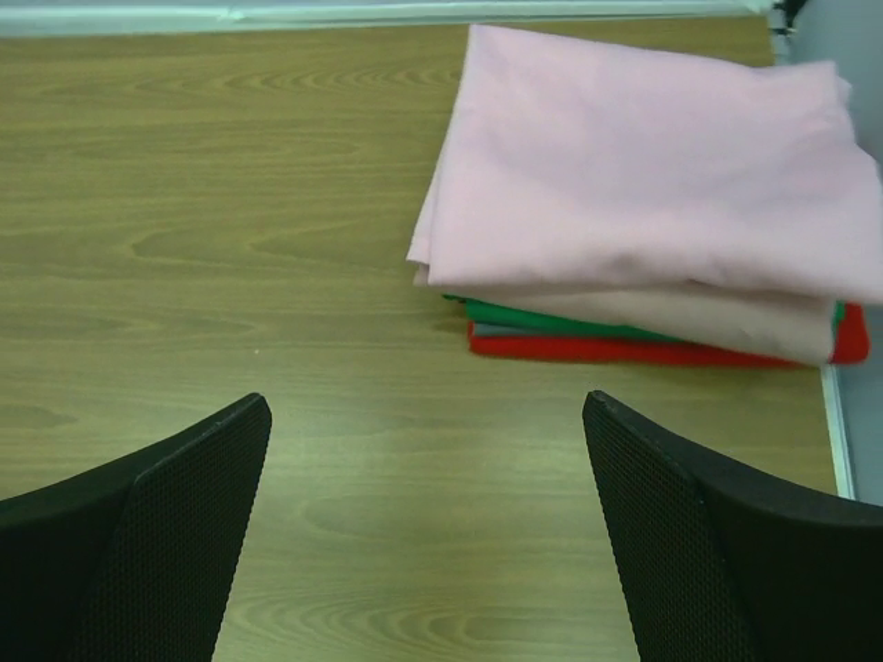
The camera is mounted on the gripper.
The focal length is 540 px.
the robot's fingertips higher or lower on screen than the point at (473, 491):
higher
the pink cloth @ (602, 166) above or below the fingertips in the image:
above
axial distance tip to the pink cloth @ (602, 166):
8.3 in
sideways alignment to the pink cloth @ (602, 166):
right by 4.1 in
